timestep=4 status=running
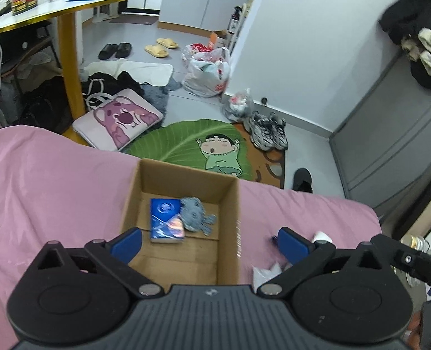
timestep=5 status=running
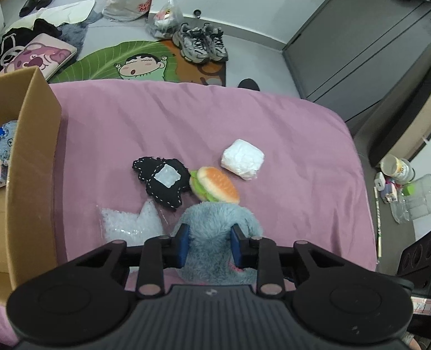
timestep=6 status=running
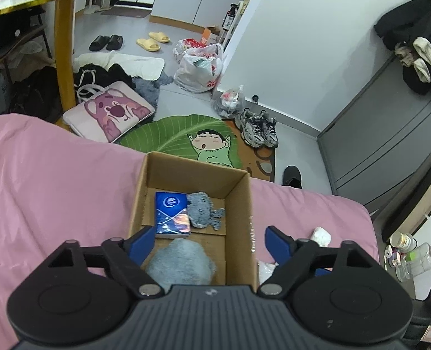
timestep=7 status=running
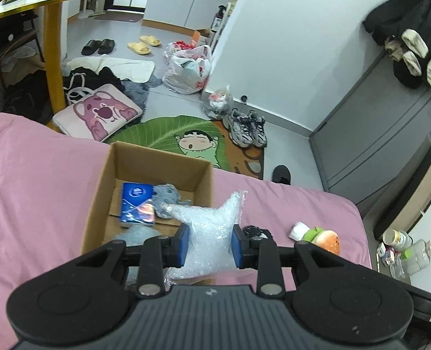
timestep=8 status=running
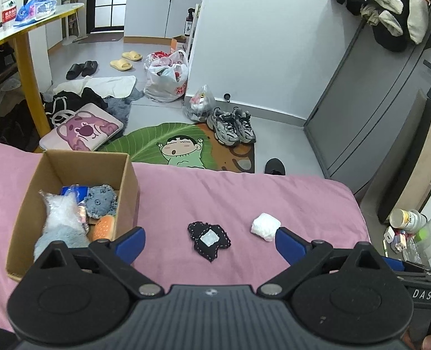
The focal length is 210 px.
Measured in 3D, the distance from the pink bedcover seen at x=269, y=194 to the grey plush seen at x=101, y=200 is 30.6 cm.
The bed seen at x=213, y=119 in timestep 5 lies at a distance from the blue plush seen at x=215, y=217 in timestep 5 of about 16.3 cm.
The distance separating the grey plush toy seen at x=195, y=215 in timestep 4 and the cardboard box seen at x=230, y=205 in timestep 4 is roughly 5.8 cm.
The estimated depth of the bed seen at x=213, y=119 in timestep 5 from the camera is 26.9 cm.
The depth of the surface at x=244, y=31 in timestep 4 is 100.4 cm.
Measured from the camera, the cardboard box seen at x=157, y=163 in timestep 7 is 30.2 cm away.
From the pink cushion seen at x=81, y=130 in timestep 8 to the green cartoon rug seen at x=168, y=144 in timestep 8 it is 45.4 cm.
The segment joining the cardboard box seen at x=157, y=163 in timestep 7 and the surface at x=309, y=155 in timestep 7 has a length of 137.7 cm.
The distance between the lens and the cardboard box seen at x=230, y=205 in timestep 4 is 31.9 cm.
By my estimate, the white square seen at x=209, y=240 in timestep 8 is 30.7 cm from the camera.
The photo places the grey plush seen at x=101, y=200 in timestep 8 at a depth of 28.9 cm.
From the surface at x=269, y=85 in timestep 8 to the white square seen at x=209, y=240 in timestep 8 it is 119.0 cm.
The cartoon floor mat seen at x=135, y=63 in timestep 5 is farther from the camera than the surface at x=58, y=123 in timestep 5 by 60.0 cm.
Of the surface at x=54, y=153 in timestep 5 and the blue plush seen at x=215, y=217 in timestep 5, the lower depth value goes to the blue plush seen at x=215, y=217 in timestep 5.
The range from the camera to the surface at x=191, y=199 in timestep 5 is 22.7 cm.
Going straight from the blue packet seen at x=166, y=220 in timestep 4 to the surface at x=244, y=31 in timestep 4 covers 117.4 cm.
